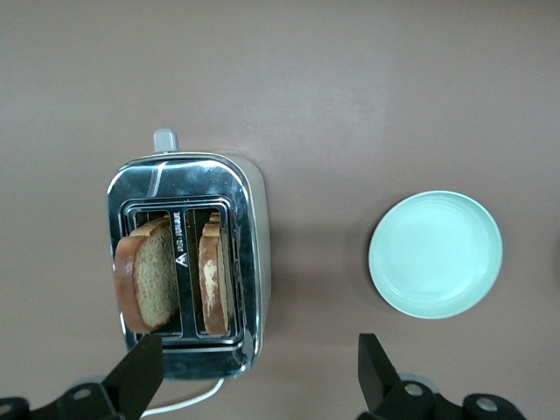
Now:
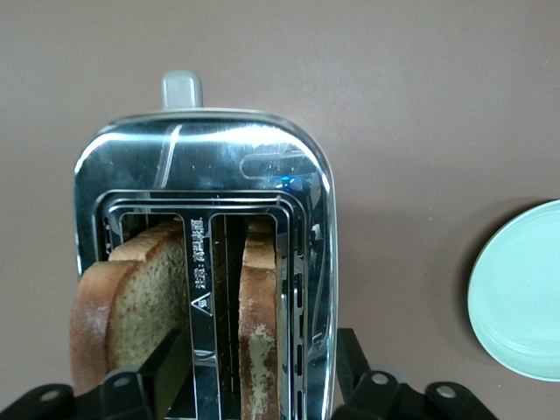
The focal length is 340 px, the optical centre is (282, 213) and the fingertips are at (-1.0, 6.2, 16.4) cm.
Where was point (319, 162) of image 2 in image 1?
[241, 179]
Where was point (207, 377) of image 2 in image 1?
[187, 304]
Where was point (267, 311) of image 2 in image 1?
[212, 253]
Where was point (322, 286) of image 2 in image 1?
[247, 245]
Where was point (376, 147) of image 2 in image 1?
[301, 165]
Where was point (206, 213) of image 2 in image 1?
[181, 209]
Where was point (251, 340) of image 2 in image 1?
[204, 268]
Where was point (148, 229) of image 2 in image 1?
[149, 221]
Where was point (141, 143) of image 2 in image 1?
[144, 173]
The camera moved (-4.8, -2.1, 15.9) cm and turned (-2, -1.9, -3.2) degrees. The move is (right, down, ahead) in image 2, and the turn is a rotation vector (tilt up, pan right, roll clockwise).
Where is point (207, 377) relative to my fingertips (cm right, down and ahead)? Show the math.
Match in image 1: (187, 304)
Lens distortion: small
Corrected for the turn = (187, 304) rotated by (2, 1.9, 3.2) degrees = (195, 286)
Parallax in y = 286 − 377 = -91 px
Pixels from centre = 286 − 213 = 73 px
Depth = (focal length × move down − pixels from centre × move ahead) / parallax = (340 × (-2.1) − 73 × 15.9) / (-91) = (-714 − 1160.7) / (-91) = -1874.7 / (-91) = 20.6 cm
Right of the camera = (x − centre x) × depth / focal length = (207 − 282) × 20.6 / 340 = -4.5 cm
Down from the camera = (y − centre y) × depth / focal length = (377 − 213) × 20.6 / 340 = 9.9 cm
From the fingertips = (right, down, depth) − fingertips = (-4.5, 9.9, 20.6) − (-1.0, 6.2, 16.4) = (-3.5, 3.7, 4.2) cm
Would the fingertips close on that exact spot? no
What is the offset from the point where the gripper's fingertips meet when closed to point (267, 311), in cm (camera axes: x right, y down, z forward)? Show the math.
Match in image 1: (212, 253)
Lens distortion: small
Corrected for the turn = (212, 253) rotated by (2, 1.9, 3.2) degrees = (222, 237)
Parallax in y = 237 − 311 = -74 px
Pixels from centre = 237 − 213 = 24 px
Depth = (focal length × move down − pixels from centre × move ahead) / parallax = (340 × (-2.1) − 24 × 15.9) / (-74) = (-714 − 381.6) / (-74) = -1095.6 / (-74) = 14.8 cm
Right of the camera = (x − centre x) × depth / focal length = (267 − 282) × 14.8 / 340 = -0.7 cm
Down from the camera = (y − centre y) × depth / focal length = (311 − 213) × 14.8 / 340 = 4.3 cm
From the fingertips = (right, down, depth) − fingertips = (-0.7, 4.3, 14.8) − (-1.0, 6.2, 16.4) = (0.3, -1.9, -1.6) cm
Would the fingertips close on that exact spot? no
